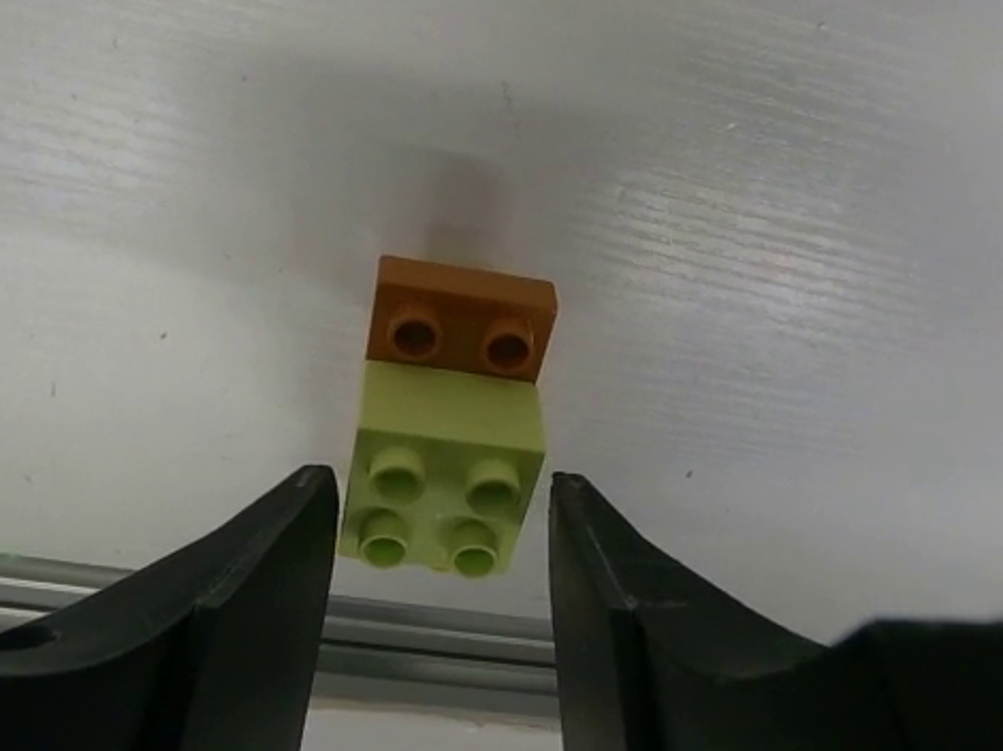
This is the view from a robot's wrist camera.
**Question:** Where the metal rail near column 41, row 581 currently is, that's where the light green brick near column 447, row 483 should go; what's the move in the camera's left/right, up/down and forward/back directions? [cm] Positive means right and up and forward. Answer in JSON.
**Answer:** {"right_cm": -11.2, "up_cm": -3.6, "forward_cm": 8.7}

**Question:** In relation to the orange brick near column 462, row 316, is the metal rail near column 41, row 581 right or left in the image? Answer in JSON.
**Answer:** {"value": "left"}

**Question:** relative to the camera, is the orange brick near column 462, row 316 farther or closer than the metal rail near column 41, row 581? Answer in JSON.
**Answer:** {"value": "closer"}

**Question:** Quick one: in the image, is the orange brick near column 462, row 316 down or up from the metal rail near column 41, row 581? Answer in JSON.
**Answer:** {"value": "up"}

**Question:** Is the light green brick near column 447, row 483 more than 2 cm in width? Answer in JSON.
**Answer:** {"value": true}

